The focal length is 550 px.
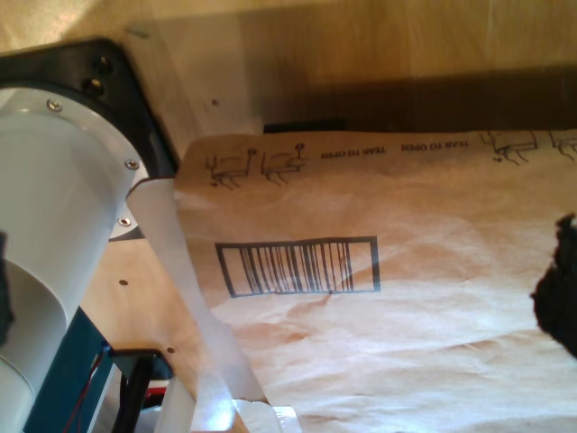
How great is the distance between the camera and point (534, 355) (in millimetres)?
320

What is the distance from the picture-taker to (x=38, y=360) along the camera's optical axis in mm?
254

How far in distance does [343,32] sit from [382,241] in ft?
0.380

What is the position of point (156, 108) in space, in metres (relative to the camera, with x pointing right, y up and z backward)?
(-0.078, 0.067, -0.331)

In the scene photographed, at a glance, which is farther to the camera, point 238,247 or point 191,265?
point 191,265

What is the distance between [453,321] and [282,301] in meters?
0.090

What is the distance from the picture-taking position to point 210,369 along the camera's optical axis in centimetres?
52.4

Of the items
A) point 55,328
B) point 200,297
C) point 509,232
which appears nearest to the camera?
point 509,232

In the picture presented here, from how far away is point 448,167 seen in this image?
8.94 inches

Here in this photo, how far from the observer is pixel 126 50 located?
307 millimetres

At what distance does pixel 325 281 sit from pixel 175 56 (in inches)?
5.95

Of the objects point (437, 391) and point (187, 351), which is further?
point (187, 351)

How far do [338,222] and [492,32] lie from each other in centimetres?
13.1

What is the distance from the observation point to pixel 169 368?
524 mm

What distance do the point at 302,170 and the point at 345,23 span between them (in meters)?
0.095

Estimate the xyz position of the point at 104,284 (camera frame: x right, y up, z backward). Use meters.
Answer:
(-0.149, -0.053, -0.451)

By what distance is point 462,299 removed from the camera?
27.0 cm

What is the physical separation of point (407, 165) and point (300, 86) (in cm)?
10.5

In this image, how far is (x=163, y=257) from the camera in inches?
11.43

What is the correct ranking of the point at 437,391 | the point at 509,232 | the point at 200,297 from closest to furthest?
the point at 509,232 → the point at 200,297 → the point at 437,391

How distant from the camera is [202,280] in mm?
271

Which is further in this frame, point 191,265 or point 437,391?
point 437,391

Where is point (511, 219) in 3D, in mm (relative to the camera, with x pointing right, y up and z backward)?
(95, 0, -234)
